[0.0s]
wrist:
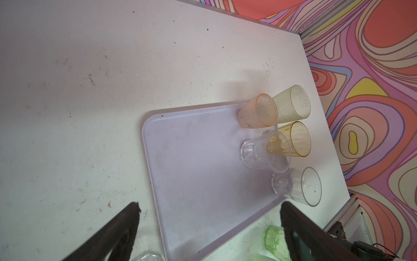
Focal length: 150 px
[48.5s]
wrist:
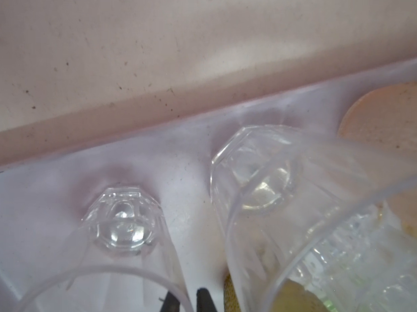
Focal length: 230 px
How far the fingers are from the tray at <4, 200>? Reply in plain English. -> From the end effector fingertips to the tray at <4, 200> it is 113 mm.
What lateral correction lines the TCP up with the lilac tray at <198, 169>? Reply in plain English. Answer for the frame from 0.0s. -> The sideways correction needed to align the end effector with the lilac tray at <198, 169> is 21 mm to the left.
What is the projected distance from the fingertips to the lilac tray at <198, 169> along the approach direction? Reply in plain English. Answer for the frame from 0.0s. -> Depth-wise, along the approach, the lilac tray at <198, 169> lies in front of the fingers by 182 mm.
